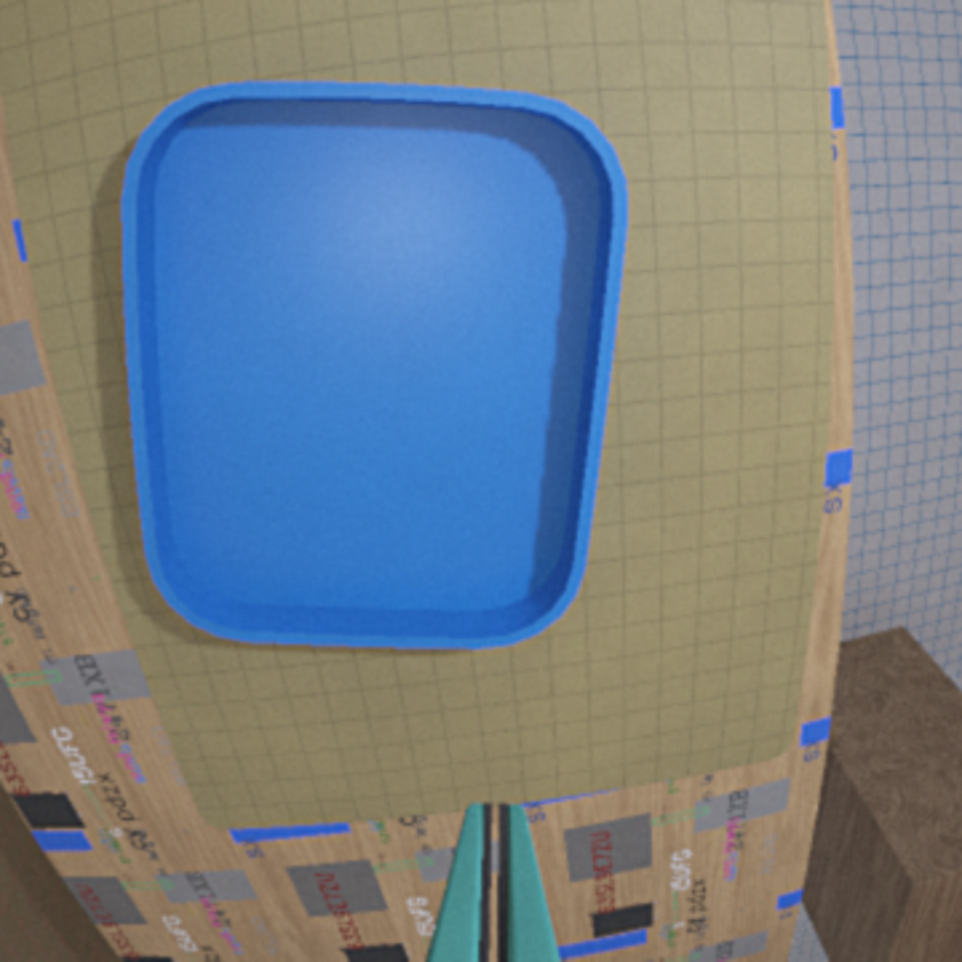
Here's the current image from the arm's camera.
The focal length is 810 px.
1. Which horizontal and vertical shift centers the end effector on the tray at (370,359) in centimetres? Leave out the unit. Use signs: + is left and up.
(5.6, 0.0)
2. What two moves in the plane at right angles to the fingers would put the TCP in line with the surface at (252,877) in centimetres? Leave out the unit. Positive means left and up.
(15.7, -33.1)
3. Alignment to the surface at (201,231), two components please: lateral and vertical. Measure in centimetres. Leave out the unit. Positive means left and up.
(12.5, 6.0)
4. Forward gap along the tool axis between gripper tips and the tray in centimetres? Leave out the unit.
23.9
5. How far must the jaws travel forward to reach the level of the surface at (386,773) in centimetres? Leave out the unit.
22.8
6. Along the approach direction, how far must the gripper still advance to reach the surface at (252,877) in centimetres? Leave out the unit.
21.4
7. Figure out whether the surface at (386,773) lies left or right of the hand.
left
